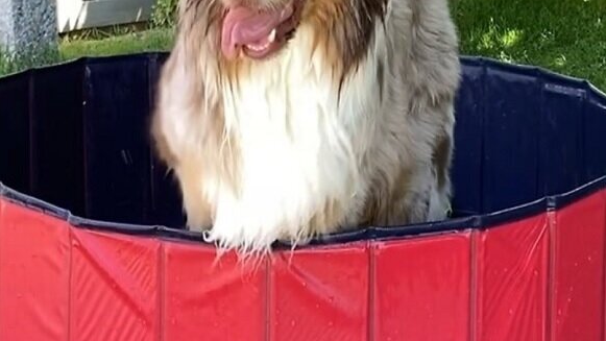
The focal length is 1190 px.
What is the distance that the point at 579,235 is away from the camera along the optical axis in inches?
123

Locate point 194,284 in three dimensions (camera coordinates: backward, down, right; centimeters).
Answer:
(-292, 28, -26)

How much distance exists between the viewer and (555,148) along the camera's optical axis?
4771 mm

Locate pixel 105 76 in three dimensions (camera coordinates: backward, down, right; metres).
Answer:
(-4.98, -0.39, -0.82)

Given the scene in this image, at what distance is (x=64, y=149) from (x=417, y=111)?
196cm

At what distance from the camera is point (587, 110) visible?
4.49 meters

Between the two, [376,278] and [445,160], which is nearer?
[376,278]

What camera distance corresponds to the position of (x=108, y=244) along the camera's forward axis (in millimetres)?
2945

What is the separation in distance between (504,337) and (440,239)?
1.15ft

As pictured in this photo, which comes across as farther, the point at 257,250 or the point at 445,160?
the point at 445,160

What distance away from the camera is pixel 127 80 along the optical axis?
198 inches

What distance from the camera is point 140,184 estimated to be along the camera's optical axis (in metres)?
5.23

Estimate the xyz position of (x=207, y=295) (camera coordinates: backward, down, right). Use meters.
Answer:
(-2.93, 0.30, -0.23)

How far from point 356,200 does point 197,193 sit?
1.55 ft

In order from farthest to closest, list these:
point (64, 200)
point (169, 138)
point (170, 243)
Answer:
point (64, 200), point (169, 138), point (170, 243)

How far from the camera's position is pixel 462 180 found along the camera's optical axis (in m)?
5.26

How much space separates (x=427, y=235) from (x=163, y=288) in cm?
66

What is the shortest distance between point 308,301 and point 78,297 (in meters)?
0.59

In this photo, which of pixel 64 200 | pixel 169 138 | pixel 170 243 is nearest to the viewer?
pixel 170 243

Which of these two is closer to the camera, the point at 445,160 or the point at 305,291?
the point at 305,291

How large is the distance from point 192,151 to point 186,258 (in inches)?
21.5

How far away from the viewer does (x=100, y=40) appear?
8173 mm

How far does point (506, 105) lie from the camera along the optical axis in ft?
16.3
